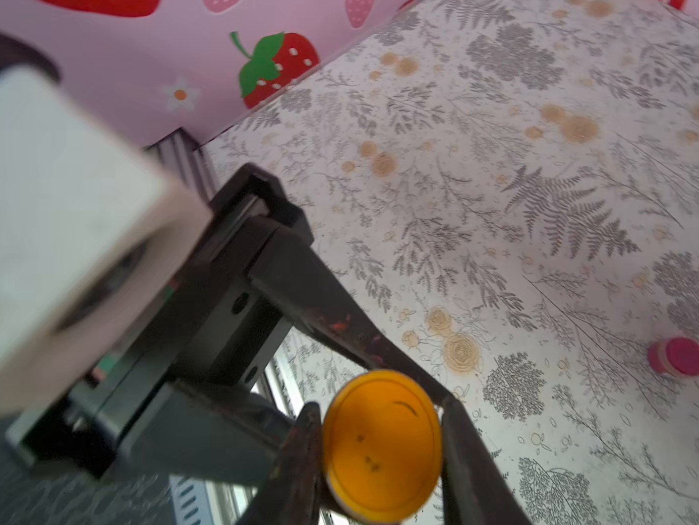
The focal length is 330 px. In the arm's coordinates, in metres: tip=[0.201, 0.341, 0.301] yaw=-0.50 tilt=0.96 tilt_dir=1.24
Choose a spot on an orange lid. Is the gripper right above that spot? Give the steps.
Orange lid: at (382, 448)
Spot straight below the gripper: (381, 422)
Error right in the image ≈ 0.003 m
Error up in the image ≈ -0.005 m
Image right, in the arm's axes = (cos(yaw), sin(yaw)) = (cos(-0.50), sin(-0.50)) = (0.878, -0.479)
Image up, in the arm's axes = (-sin(yaw), cos(yaw)) = (0.479, 0.878)
Move = error right × image right + error up × image up = 0.003 × (0.878, -0.479) + (-0.005) × (0.479, 0.878) = (0.000, -0.006) m
New position = tip + move = (0.201, 0.341) + (0.000, -0.006) = (0.201, 0.335) m
Length of the move = √(0.000² + (-0.006)²) = 0.006 m
Lined up (within 0.02 m)? 0.006 < 0.02, so yes
